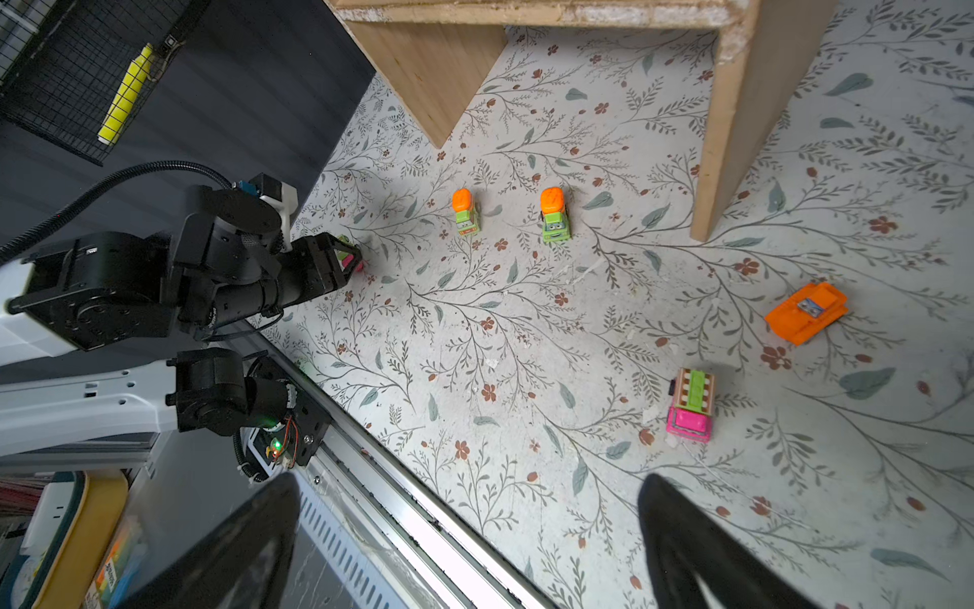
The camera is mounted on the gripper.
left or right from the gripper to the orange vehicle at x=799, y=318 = right
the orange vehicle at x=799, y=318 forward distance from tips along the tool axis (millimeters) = 156
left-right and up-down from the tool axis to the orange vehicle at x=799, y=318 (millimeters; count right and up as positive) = (249, -41)
